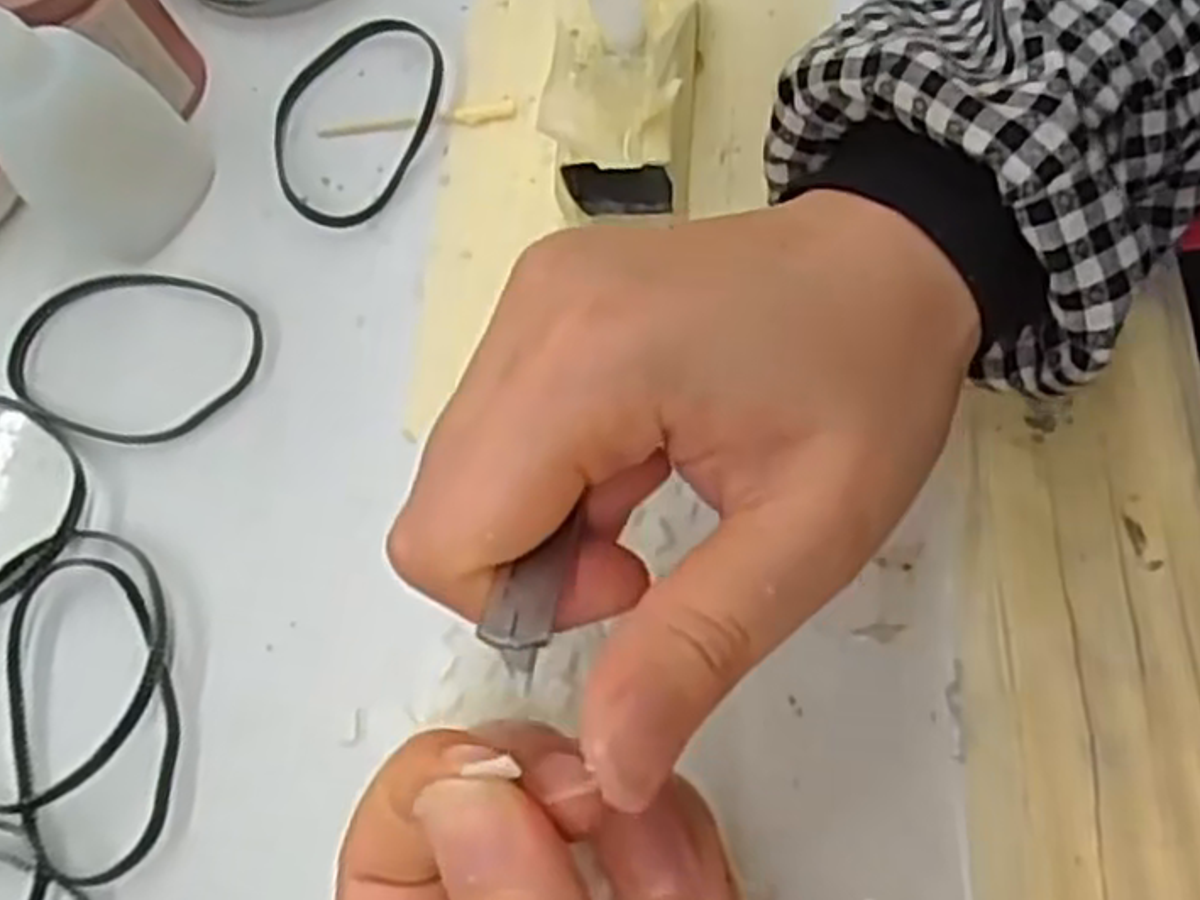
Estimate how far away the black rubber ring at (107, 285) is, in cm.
31.7
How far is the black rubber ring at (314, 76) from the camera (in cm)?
34.7
